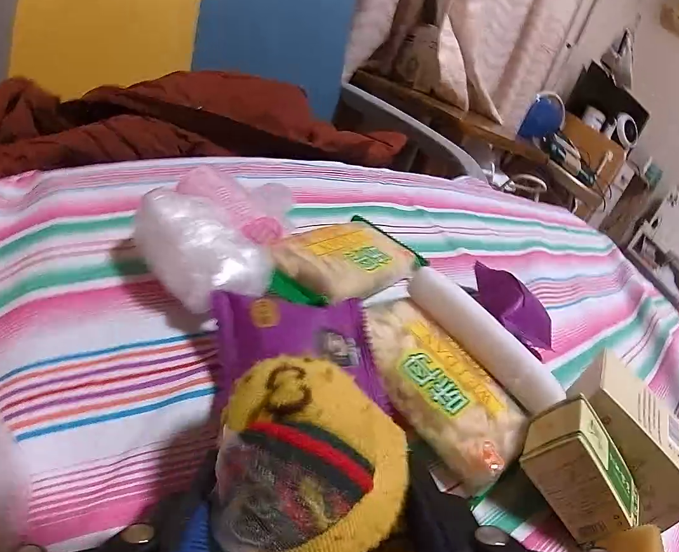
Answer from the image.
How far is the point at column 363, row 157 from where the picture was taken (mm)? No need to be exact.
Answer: 470
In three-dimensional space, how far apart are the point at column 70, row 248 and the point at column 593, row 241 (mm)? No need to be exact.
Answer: 680
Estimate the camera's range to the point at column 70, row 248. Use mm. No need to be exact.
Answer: 172
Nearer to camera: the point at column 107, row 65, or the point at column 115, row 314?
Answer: point at column 115, row 314
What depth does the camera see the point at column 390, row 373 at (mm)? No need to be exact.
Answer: 154
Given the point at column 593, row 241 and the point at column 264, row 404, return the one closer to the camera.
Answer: point at column 264, row 404
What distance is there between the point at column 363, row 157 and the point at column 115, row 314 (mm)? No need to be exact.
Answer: 382
